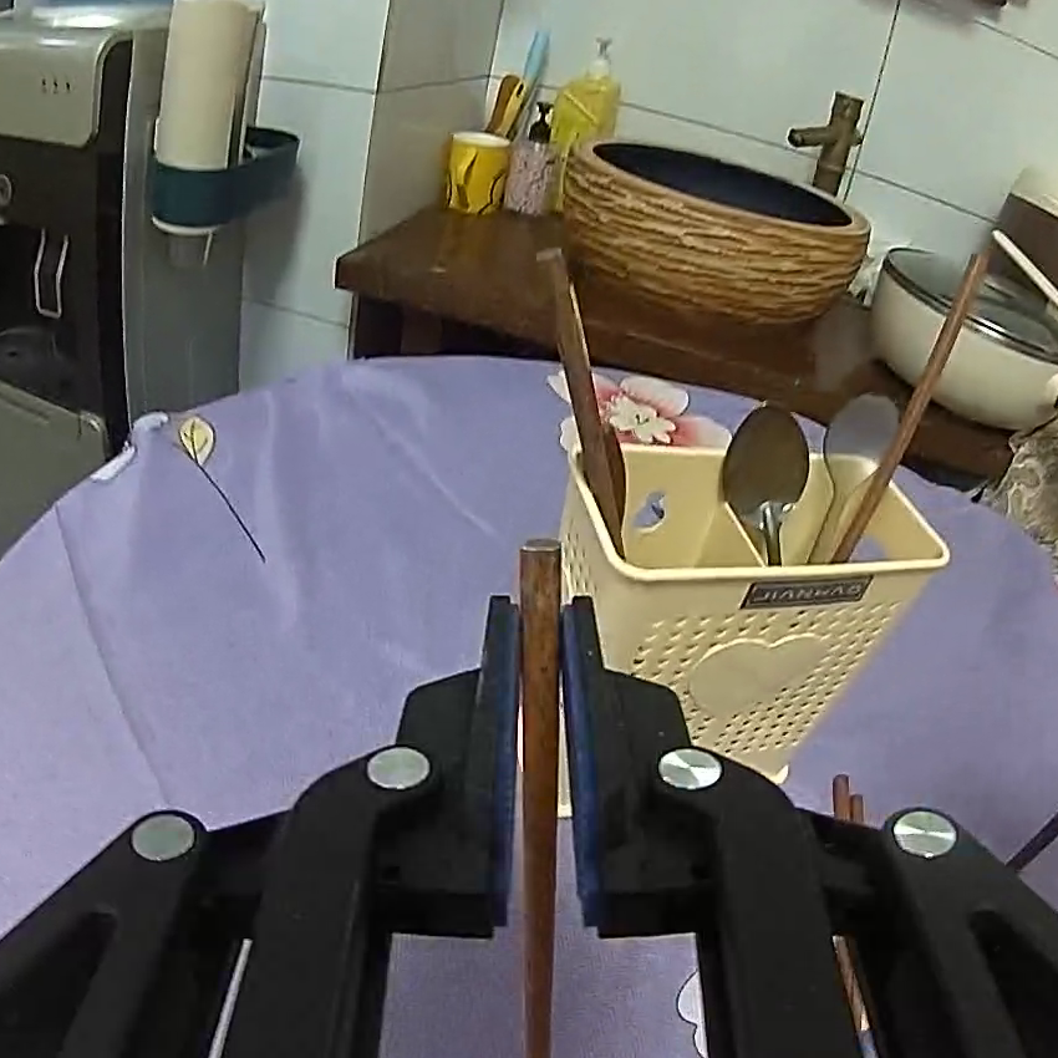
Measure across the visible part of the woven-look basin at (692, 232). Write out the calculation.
Physical span ≈ 33.8 cm
Edge pixels: (563, 197), (853, 274)
Span in the image = sqrt((853 - 563)^2 + (274 - 197)^2) = 300 px
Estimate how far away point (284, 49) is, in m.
0.784
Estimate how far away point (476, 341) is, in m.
0.884
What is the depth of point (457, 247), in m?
0.919
